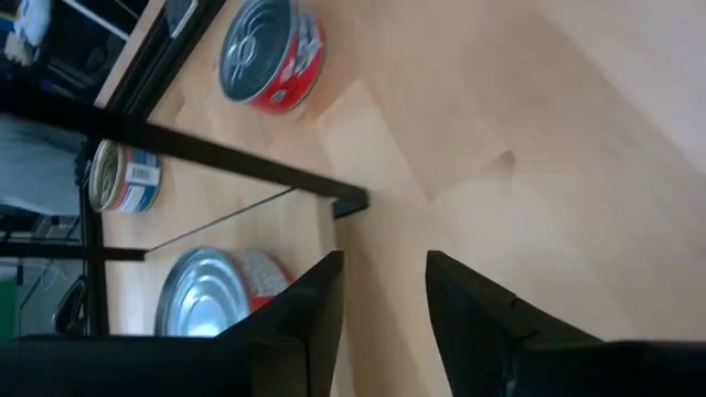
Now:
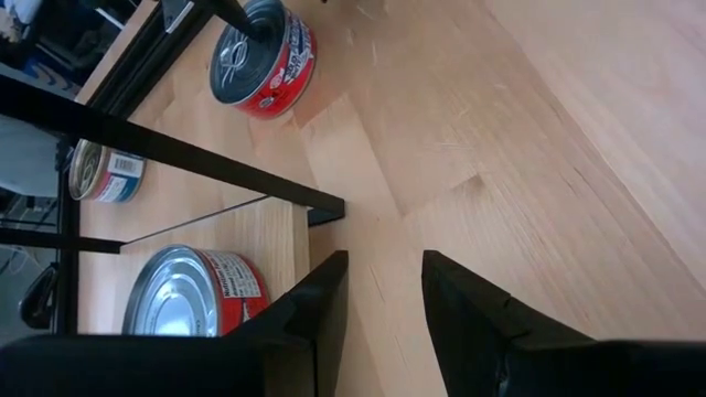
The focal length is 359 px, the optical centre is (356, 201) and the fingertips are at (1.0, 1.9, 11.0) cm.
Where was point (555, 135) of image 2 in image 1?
[596, 102]
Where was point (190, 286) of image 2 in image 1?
[218, 287]
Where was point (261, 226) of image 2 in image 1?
[285, 222]
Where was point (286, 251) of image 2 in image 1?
[312, 246]
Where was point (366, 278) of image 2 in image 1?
[396, 268]
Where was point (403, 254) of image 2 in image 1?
[432, 242]
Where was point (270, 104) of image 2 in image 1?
[282, 97]
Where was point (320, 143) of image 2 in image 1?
[337, 134]
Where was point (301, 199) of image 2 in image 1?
[324, 190]
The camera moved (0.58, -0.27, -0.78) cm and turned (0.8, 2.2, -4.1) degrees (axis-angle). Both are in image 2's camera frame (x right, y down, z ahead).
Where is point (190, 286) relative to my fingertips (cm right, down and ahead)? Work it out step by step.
Same point in image 1: (218, 287)
Lens distortion: small
Without the rotation = (218, 287) rotated by (-0.8, -2.2, 4.1) degrees = (195, 283)
Disparity in x = 195 - 190 = 5 px, too small to triangulate
Depth ~ 16.8 cm
Right of the camera = (x - centre x) * depth / focal length = (190 - 356) * 16.8 / 359 = -7.8 cm
Down from the camera = (y - centre y) * depth / focal length = (286 - 201) * 16.8 / 359 = 4.0 cm
Offset = (right, down, depth) - fingertips = (-7.8, 4.0, 16.8) - (1.0, 1.9, 11.0) = (-8.8, 2.1, 5.8) cm
Between the fingers? no
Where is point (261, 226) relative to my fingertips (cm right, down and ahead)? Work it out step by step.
Same point in image 1: (285, 222)
Lens distortion: small
Without the rotation = (285, 222) rotated by (-0.8, -2.2, 4.1) degrees = (269, 222)
Disparity in x = 269 - 261 = 8 px, too small to triangulate
Depth ~ 19.2 cm
Right of the camera = (x - centre x) * depth / focal length = (261 - 356) * 19.2 / 359 = -5.1 cm
Down from the camera = (y - centre y) * depth / focal length = (226 - 201) * 19.2 / 359 = 1.3 cm
Offset = (right, down, depth) - fingertips = (-5.1, 1.3, 19.2) - (1.0, 1.9, 11.0) = (-6.1, -0.6, 8.2) cm
Between the fingers? no
